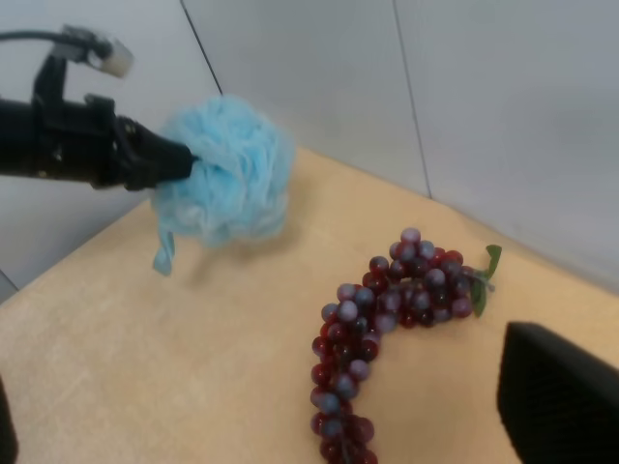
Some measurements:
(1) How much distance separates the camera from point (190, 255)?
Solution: 72.0 cm.
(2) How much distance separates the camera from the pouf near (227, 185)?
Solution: 57.2 cm.
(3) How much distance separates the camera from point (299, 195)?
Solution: 73.2 cm.
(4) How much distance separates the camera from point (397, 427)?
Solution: 48.4 cm.
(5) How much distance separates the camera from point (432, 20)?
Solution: 45.9 cm.
